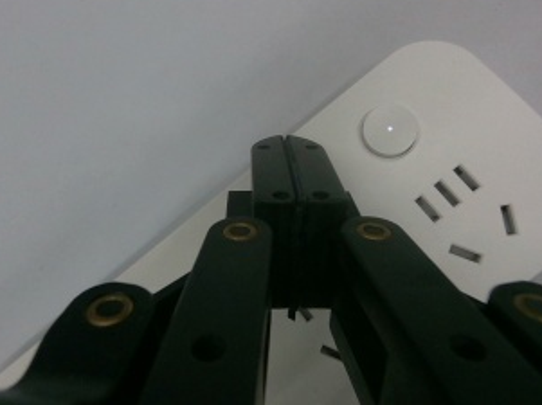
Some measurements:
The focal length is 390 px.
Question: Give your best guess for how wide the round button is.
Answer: 1.5 cm

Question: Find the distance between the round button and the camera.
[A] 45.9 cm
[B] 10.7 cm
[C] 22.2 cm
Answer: [B]

